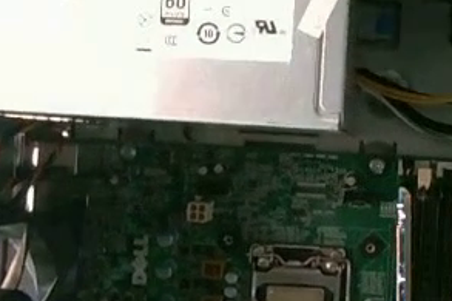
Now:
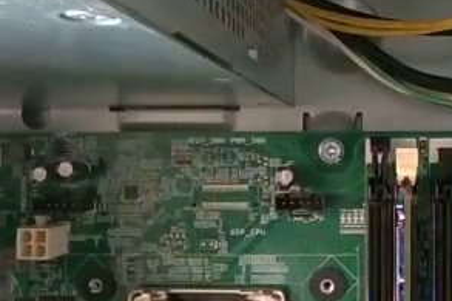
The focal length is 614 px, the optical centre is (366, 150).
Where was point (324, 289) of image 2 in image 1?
[368, 250]
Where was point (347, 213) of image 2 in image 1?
[385, 205]
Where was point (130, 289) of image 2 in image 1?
[250, 243]
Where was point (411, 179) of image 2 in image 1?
[426, 187]
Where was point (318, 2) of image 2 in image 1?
[377, 79]
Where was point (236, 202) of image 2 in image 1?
[317, 194]
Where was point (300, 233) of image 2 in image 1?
[355, 215]
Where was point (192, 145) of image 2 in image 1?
[292, 157]
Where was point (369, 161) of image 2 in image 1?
[401, 174]
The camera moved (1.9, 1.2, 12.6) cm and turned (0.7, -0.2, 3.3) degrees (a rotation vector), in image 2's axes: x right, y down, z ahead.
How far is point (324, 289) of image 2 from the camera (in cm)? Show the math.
In image 1: (368, 250)
Lens distortion: small
With the camera's turn undone = (368, 250) rotated by (-0.7, 0.2, -3.3) degrees = (376, 257)
Disparity in x = 376 - 324 = 52 px
Pixels from centre = 376 - 366 = 10 px
Depth = (focal length · move right - pixels from centre · move ahead) / disparity = (614 · 1.9 - 10 · 12.6) / 52 = (1166.6 - 126) / 52 = 1040.6 / 52 = 20.0 cm
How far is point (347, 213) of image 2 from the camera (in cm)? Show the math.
In image 1: (385, 205)
Lens distortion: small
With the camera's turn undone = (385, 205) rotated by (-0.7, 0.2, -3.3) degrees = (391, 211)
Disparity in x = 391 - 347 = 44 px
Pixels from centre = 391 - 366 = 25 px
Depth = (focal length · move right - pixels from centre · move ahead) / disparity = (614 · 1.9 - 25 · 12.6) / 44 = (1166.6 - 315) / 44 = 851.6 / 44 = 19.4 cm
